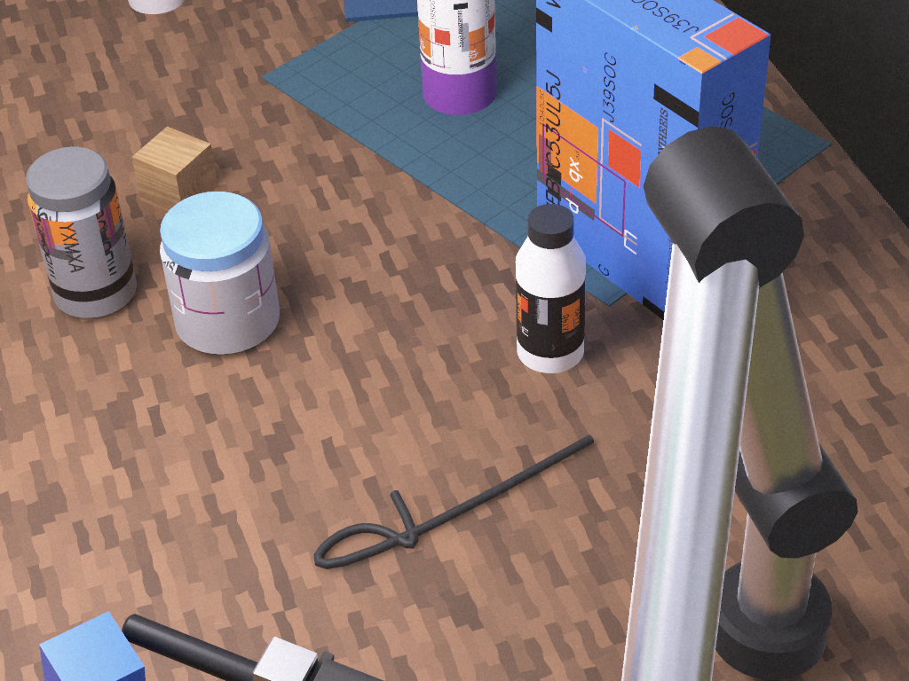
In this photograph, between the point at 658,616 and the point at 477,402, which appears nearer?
the point at 658,616

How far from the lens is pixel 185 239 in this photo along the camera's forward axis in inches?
47.55

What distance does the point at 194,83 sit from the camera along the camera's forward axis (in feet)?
4.884

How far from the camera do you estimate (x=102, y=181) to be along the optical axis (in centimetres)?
122.3

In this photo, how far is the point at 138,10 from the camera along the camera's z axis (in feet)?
5.130

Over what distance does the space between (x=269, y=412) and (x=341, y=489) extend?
0.086 metres

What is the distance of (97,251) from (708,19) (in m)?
0.444

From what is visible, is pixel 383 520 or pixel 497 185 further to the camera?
pixel 497 185

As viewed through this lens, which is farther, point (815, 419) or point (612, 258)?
point (612, 258)

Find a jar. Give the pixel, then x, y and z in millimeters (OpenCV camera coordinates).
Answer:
[81, 232], at (-255, -74, 1231)

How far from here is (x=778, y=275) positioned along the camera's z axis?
0.817m

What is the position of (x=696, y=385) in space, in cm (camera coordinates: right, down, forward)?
(10.8, 2.0, 80.5)

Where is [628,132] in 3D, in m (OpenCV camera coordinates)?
(0.115, -0.137, 1.192)

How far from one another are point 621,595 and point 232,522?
9.97 inches

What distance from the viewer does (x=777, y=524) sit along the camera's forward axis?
95.2 centimetres

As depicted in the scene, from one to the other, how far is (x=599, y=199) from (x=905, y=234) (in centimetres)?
24.1

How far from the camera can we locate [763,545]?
3.263ft

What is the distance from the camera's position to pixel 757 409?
2.948 feet
